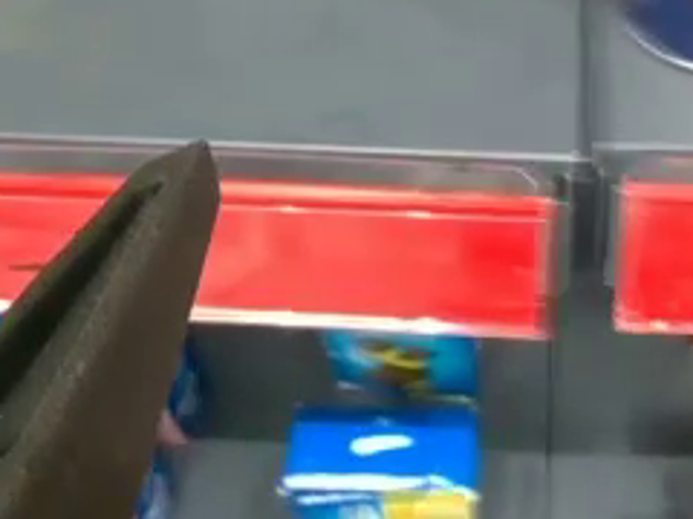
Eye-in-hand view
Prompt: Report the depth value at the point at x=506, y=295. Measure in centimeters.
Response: Approx. 24.8 centimeters.

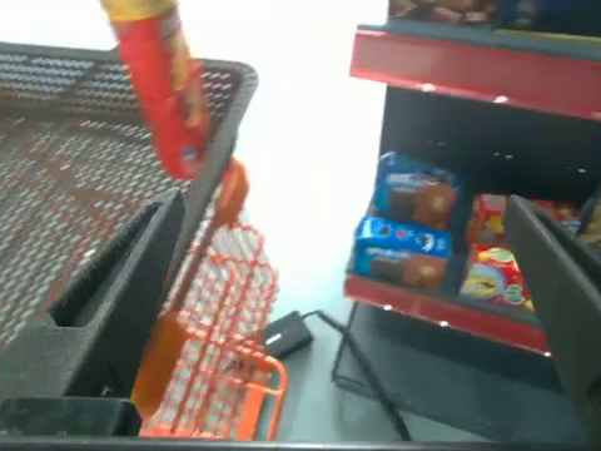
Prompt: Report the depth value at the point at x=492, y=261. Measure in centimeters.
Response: Approx. 57.7 centimeters.

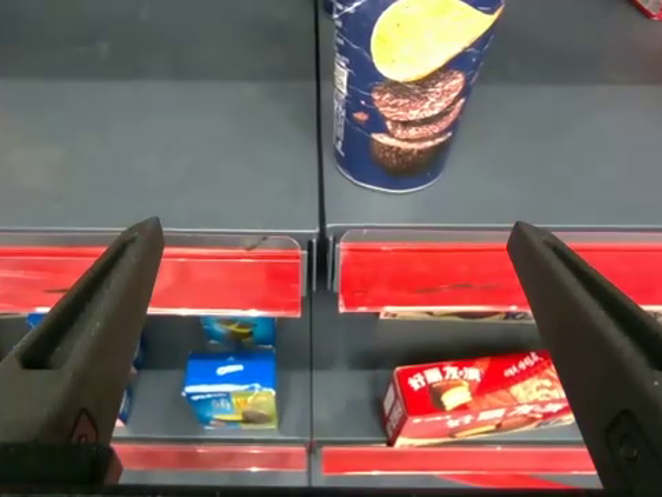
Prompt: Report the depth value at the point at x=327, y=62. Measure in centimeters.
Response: Approx. 34.3 centimeters.

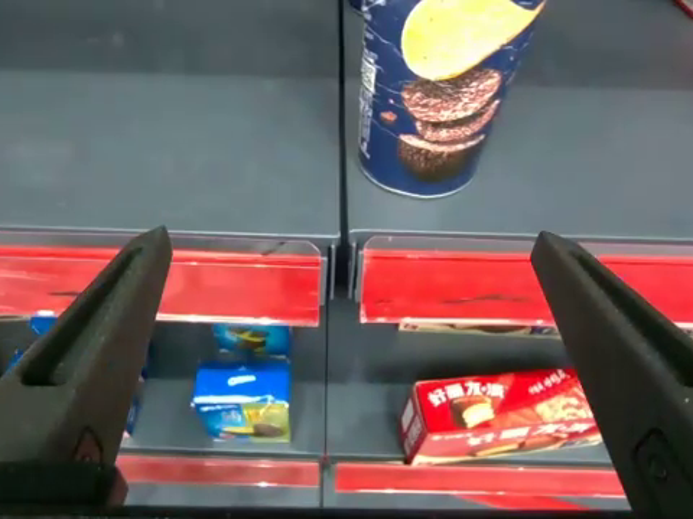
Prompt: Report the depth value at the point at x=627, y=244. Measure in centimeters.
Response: Approx. 25.2 centimeters.

